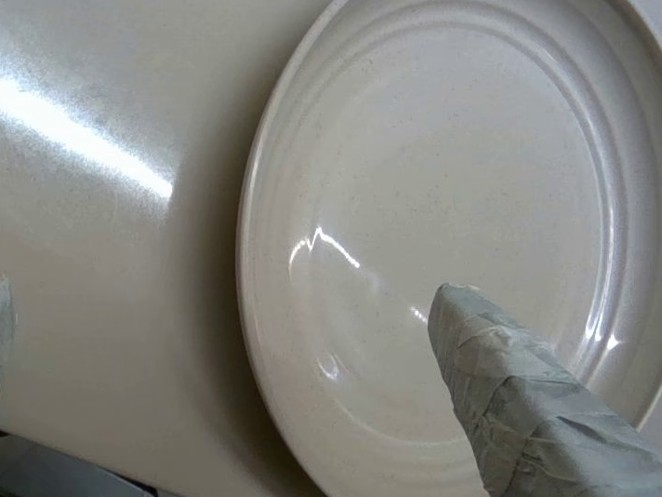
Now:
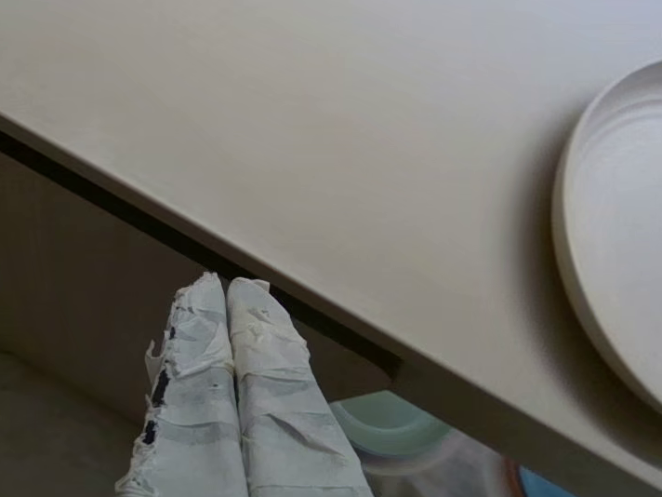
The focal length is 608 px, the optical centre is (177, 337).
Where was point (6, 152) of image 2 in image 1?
out of view
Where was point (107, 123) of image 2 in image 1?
out of view
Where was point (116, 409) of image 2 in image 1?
out of view
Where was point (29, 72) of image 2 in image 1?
out of view
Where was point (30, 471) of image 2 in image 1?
out of view
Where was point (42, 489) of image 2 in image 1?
out of view
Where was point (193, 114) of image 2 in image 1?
out of view
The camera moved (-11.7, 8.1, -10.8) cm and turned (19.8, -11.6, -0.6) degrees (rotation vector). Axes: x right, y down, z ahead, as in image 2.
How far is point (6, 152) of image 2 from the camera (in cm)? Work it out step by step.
Same point in image 1: out of view, so can't triangulate
Depth by eye ≈ 29.5 cm
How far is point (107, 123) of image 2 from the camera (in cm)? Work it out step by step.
Same point in image 1: out of view, so can't triangulate
Depth by eye ≈ 26.4 cm
